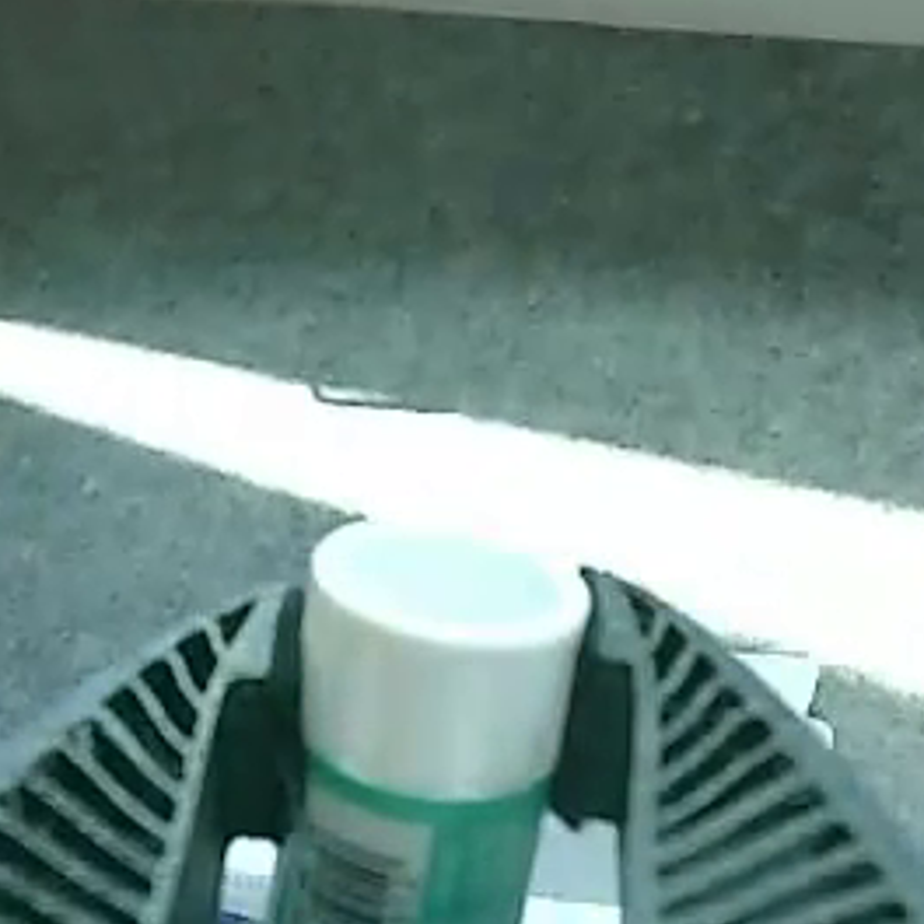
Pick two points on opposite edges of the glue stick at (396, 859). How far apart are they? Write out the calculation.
Real span ~ 1.9 cm
Edges: (289, 842), (527, 882)
Apparent span = sqrt((527 - 289)**2 + (882 - 842)**2) = 241 px
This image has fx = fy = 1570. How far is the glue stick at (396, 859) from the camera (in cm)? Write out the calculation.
Depth = focal length * real span / apparent span = 1570 * 1.9 / 241 = 12.4 cm
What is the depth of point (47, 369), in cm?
54.8
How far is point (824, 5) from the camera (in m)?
0.514
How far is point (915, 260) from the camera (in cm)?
45.8
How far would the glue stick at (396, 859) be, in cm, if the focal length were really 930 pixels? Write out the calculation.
Depth = focal length * real span / apparent span = 930 * 1.9 / 241 = 7.3 cm
